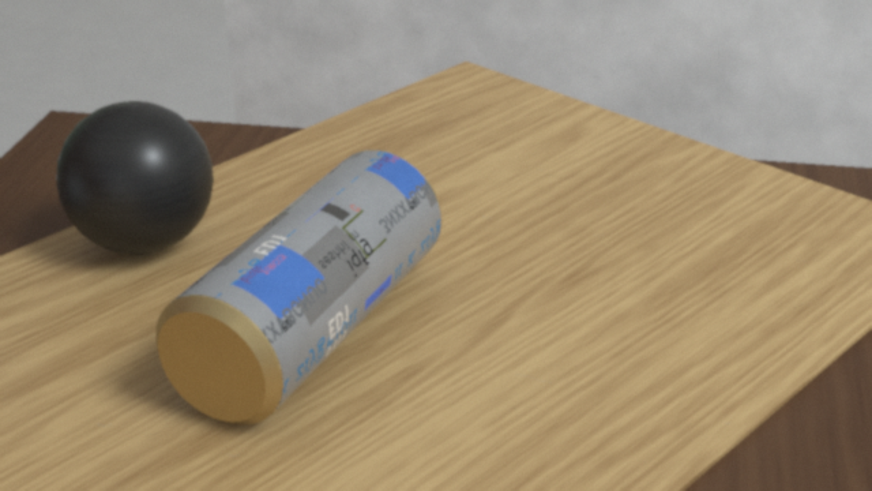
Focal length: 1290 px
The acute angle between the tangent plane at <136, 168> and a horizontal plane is 57 degrees.
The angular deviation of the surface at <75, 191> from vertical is 13 degrees.
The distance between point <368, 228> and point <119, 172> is 0.111 metres.
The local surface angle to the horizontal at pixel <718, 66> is 90 degrees.
